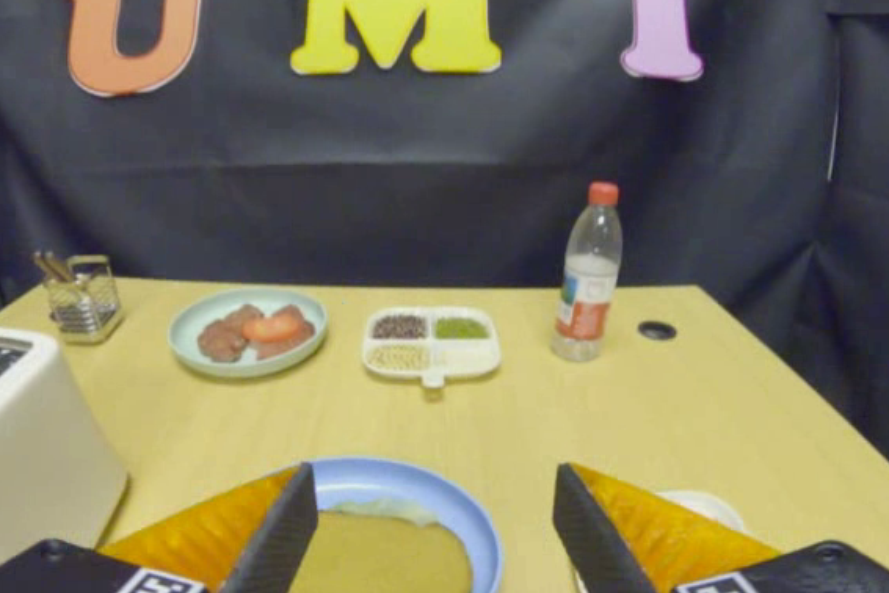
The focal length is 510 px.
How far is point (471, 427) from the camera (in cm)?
46.6
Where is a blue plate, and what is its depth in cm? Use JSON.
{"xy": [464, 516], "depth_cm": 32.3}
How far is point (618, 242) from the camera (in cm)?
54.4
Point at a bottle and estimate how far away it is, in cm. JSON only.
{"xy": [591, 275], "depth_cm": 55.3}
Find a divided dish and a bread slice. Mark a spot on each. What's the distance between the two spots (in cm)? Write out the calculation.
Divided dish: at (433, 341), depth ≈ 60.8 cm
Bread slice: at (380, 570), depth ≈ 26.0 cm
Offset in the image plane ≈ 11.3 cm
Depth offset = 60.8 - 26.0 = 34.8 cm
Total distance = sqrt(offset in the image plane^2 + depth offset^2) = sqrt(11.3^2 + 34.8^2) = 36.6 cm
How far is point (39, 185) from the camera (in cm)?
73.3
